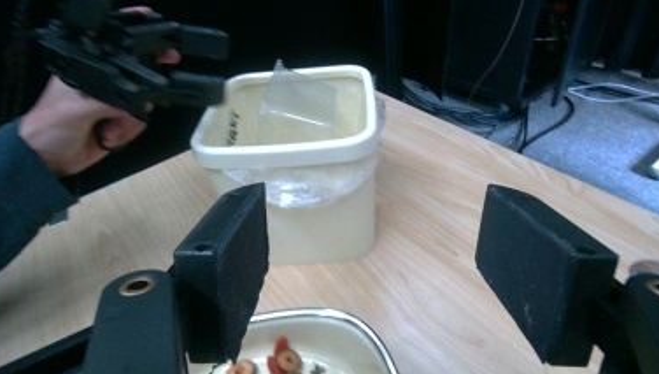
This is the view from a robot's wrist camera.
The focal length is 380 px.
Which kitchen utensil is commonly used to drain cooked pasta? A colander
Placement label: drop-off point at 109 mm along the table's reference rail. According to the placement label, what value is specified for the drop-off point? The label specifies a value of 109 mm for the drop-off point.
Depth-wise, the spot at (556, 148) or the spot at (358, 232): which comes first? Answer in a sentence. Between the spot at (556, 148) and the spot at (358, 232), the one closer to the camera is the spot at (358, 232).
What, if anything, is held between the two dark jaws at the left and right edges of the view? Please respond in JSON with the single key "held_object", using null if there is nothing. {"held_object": null}
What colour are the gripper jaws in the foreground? Black
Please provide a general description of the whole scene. A wooden-topped table holds a pale, open container with a plastic liner, and in front of it a shallow dish containing a few small reddish and tan items. Two dark gripper jaws frame the view, while a hand at the upper left holds a dark device. Cables and dark equipment are visible in the background.
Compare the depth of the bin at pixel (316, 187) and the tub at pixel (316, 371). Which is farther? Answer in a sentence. In this photo, of the bin at pixel (316, 187) and the tub at pixel (316, 371), the more distant one is the bin.
